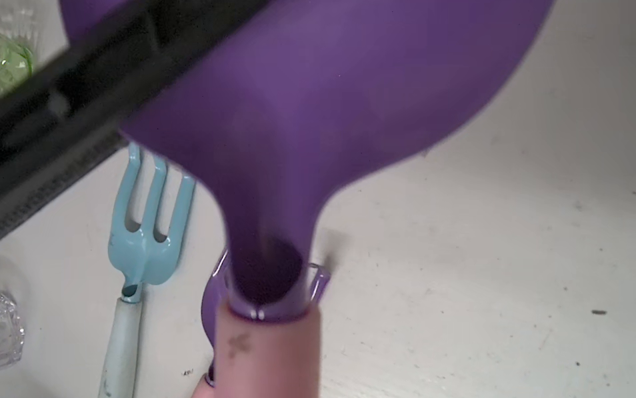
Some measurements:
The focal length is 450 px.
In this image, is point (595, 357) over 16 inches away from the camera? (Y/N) N.
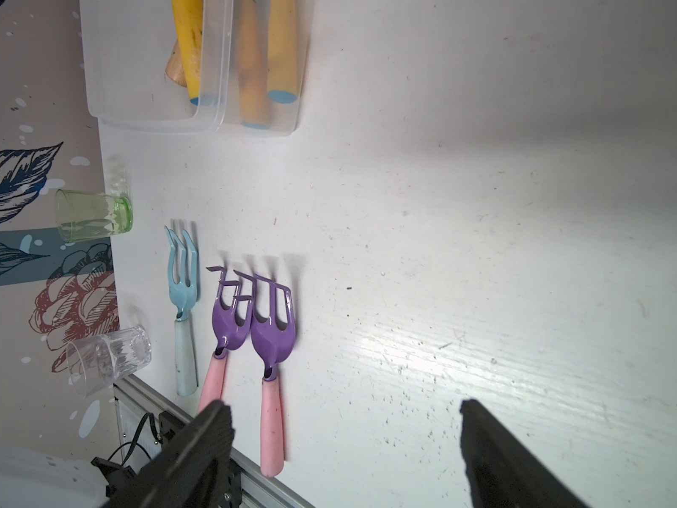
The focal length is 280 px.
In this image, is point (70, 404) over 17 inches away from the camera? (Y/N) Y.
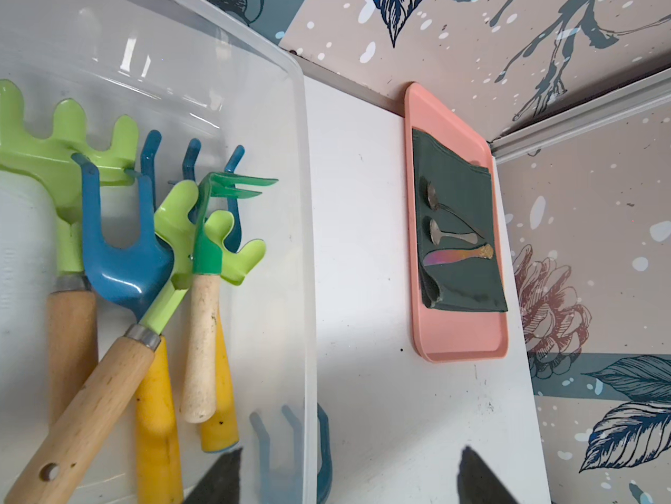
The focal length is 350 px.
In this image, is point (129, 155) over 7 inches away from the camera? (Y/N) Y.
